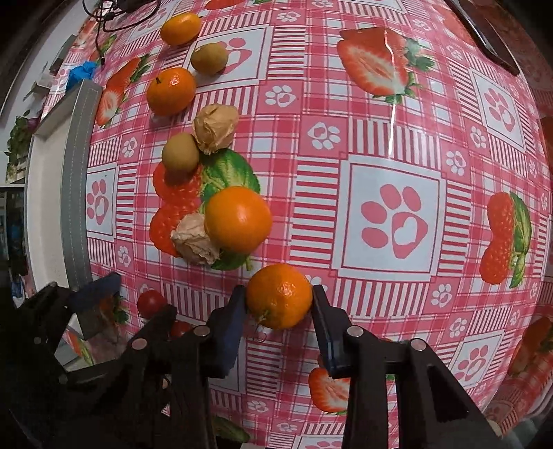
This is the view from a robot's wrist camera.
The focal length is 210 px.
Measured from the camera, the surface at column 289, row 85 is 11.7 centimetres away.
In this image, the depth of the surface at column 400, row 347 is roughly 6.7 centimetres.
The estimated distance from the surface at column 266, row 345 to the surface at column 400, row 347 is 9.7 centimetres.
